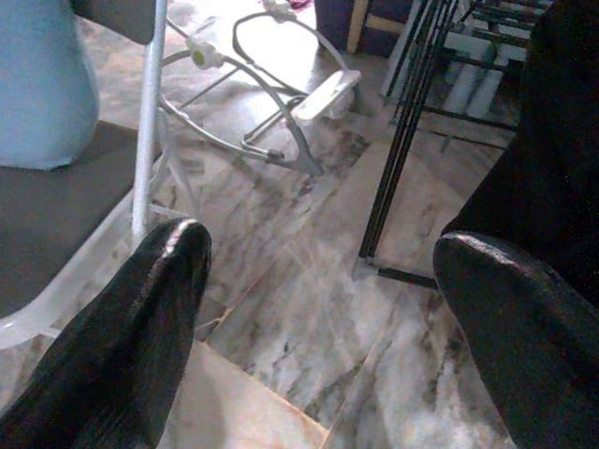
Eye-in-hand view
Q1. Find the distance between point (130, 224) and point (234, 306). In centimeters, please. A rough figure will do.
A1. Around 37 cm.

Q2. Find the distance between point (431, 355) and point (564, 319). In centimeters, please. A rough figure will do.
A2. Around 82 cm.

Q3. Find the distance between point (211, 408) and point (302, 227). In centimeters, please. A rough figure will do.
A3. Around 46 cm.

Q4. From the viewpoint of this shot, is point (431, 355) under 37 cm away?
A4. No.

